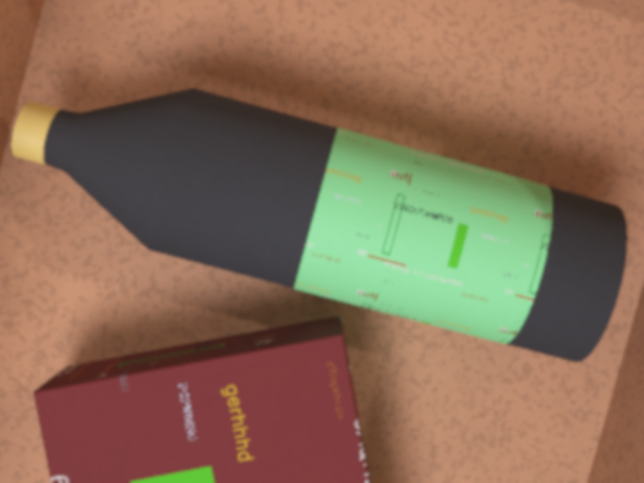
Camera-to-bottle at <344, 215> range?
[A] 95.7 centimeters
[B] 43.9 centimeters
-> [B] 43.9 centimeters
Camera-to-surface at <341, 171> range?
[A] 44.3 centimeters
[B] 29.1 centimeters
-> [A] 44.3 centimeters
Camera-to-surface at <556, 446> range?
[A] 89.7 centimeters
[B] 53.8 centimeters
-> [B] 53.8 centimeters
Camera-to-surface at <351, 230> range?
[A] 44.0 centimeters
[B] 21.4 centimeters
[C] 10.4 centimeters
-> [A] 44.0 centimeters
Camera-to-surface at <110, 136> range?
[A] 45.3 centimeters
[B] 91.4 centimeters
[C] 22.5 centimeters
[D] 11.2 centimeters
-> [A] 45.3 centimeters
Camera-to-surface at <226, 337> range?
[A] 52.9 centimeters
[B] 110.9 centimeters
-> [A] 52.9 centimeters
Estimate the distance that separates the bottle at <344, 215> and the surface at <62, 175>.
[A] 3.8 centimeters
[B] 18.2 centimeters
[C] 39.7 centimeters
[D] 8.4 centimeters
-> [B] 18.2 centimeters
